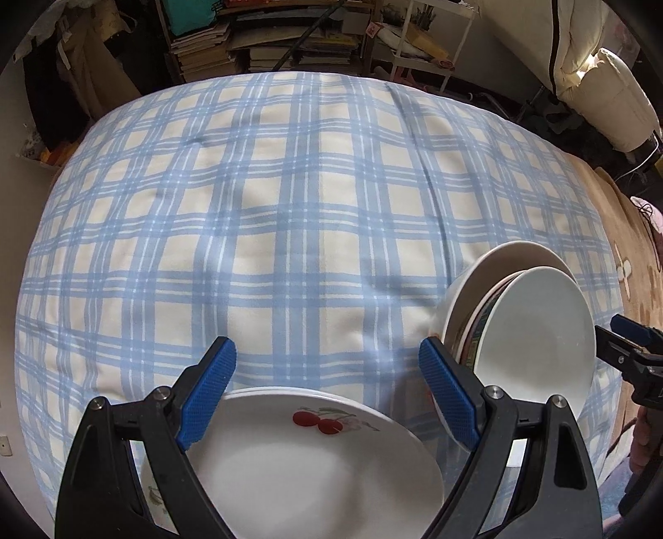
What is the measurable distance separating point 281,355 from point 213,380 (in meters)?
0.06

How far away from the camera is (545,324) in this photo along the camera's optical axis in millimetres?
122

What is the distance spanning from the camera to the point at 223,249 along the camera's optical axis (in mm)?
164

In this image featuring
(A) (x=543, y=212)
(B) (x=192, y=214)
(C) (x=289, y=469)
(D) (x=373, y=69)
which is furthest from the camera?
(D) (x=373, y=69)

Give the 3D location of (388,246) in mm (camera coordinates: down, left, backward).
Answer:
(-16, -42, -176)

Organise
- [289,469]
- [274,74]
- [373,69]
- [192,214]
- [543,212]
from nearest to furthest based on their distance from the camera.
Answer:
1. [289,469]
2. [192,214]
3. [543,212]
4. [274,74]
5. [373,69]

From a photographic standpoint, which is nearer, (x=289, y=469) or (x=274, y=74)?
(x=289, y=469)

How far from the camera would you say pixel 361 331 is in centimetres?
15.6

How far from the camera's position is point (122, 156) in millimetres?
194

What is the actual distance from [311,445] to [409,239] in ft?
0.51

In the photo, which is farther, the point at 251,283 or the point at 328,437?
the point at 251,283

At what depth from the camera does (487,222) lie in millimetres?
189

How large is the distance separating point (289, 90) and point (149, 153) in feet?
0.54

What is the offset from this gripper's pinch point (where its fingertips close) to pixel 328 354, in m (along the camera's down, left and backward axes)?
(0.016, -0.001, -0.019)

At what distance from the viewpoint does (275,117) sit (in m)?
0.21

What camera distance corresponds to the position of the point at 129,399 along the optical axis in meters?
0.12

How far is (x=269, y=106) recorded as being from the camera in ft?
0.71

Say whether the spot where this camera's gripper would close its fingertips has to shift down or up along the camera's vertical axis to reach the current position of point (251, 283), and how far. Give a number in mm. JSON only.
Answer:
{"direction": "up", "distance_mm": 26}

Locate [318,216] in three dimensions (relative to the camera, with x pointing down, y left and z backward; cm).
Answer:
(-3.6, 0.7, -17.3)

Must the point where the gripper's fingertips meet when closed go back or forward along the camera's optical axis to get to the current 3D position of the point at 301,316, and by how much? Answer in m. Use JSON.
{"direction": "forward", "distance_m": 0.022}

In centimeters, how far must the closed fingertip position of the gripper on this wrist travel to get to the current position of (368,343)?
3.6

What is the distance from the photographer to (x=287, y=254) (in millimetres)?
163

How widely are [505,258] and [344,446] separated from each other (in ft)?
0.48

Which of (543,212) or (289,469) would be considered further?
(543,212)

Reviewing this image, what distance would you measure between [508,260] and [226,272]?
179mm

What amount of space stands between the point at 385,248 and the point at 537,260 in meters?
0.11

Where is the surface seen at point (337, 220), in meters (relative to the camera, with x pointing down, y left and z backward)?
(-0.034, -0.007, -0.174)
